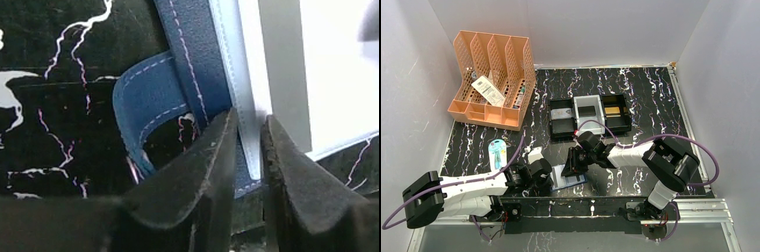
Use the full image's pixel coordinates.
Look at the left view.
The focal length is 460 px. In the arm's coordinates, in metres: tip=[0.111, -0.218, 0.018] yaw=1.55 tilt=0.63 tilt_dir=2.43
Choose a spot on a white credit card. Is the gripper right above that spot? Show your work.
White credit card: pixel (348, 7)
Going straight down, the gripper lands at: (246, 125)
Gap right in the image ~ 0.032 m
Gap up in the image ~ 0.037 m
Image right, in the arm's axes = (cos(yaw), sin(yaw)) = (cos(1.55), sin(1.55)) = (0.021, 1.000)
Image up, in the arm's axes = (-sin(yaw), cos(yaw)) = (-1.000, 0.021)
Move = gap right * image right + gap up * image up = 0.032 * (0.021, 1.000) + 0.037 * (-1.000, 0.021) = (-0.036, 0.033) m
Target = tip + move = (0.111, -0.218) + (-0.036, 0.033) = (0.075, -0.185) m
Distance to move = sqrt((-0.036)**2 + 0.033**2) = 0.049 m
Lined up (within 0.02 m)? 0.049 >= 0.02, so no
